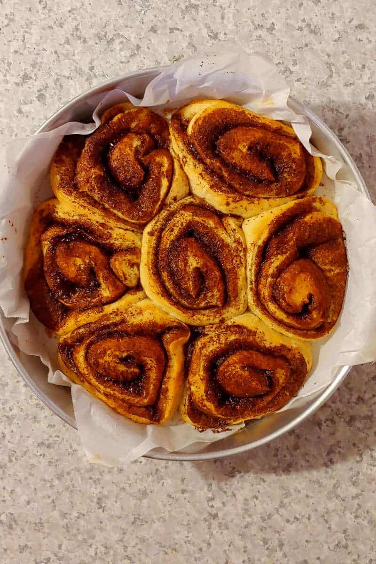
1. How much length does the cinnamon roll at (x=242, y=157) have?
(1) 18.5 centimeters
(2) 9.2 centimeters
2
2. What's the range from the camera to the cinnamon roll at (x=242, y=157)?
(1) 72.1 centimeters
(2) 45.5 centimeters
2
